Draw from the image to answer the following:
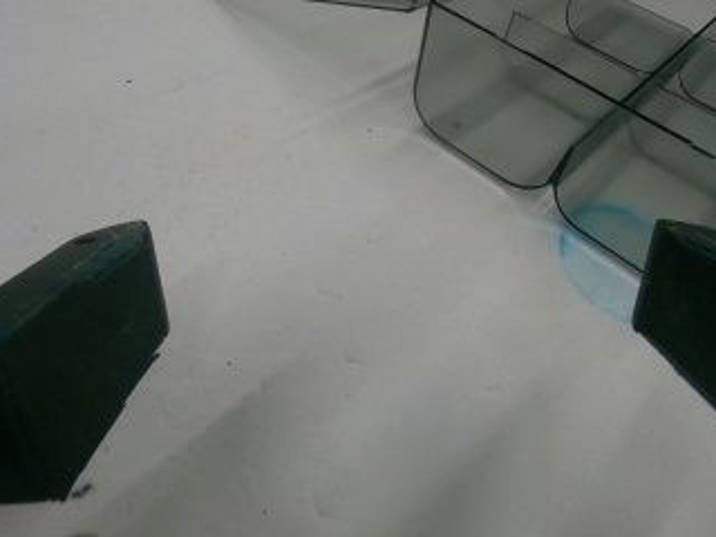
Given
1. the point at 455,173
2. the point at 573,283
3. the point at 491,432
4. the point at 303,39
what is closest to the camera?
the point at 491,432

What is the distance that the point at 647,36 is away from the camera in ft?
0.82

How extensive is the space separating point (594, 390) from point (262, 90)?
15.4 cm

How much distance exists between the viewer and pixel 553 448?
0.12 metres

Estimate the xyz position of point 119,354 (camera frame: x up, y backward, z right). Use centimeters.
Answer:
(-1.3, -7.3, -3.5)

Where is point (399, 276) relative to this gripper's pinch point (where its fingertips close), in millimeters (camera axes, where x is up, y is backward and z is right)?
(-7, -35, 3)

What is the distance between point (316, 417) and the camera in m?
0.12

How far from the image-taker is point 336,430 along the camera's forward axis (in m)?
0.11

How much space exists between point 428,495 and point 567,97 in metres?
0.11

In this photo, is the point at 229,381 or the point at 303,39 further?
the point at 303,39

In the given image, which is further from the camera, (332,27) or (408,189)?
(332,27)

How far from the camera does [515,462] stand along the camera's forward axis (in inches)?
4.49

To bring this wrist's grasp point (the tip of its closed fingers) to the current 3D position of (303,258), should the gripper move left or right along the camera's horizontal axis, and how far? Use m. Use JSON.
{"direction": "left", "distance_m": 0.025}

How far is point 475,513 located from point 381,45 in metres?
0.19

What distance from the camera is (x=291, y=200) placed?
15.5cm

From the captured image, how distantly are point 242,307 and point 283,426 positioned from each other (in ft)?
0.11

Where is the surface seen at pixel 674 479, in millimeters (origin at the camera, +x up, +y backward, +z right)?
(-52, -115, 78)

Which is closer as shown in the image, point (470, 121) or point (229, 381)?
point (229, 381)

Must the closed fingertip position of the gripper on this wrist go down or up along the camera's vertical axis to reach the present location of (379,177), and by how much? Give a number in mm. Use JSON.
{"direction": "up", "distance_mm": 26}

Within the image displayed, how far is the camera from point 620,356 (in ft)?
0.44

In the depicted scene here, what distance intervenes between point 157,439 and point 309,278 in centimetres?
5.5

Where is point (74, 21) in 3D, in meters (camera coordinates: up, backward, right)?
(0.101, -0.201, -0.115)

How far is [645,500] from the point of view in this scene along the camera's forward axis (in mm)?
112

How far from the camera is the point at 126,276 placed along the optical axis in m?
0.07

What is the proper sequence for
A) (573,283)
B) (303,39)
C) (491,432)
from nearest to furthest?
(491,432)
(573,283)
(303,39)

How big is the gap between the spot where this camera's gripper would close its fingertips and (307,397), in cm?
4.3
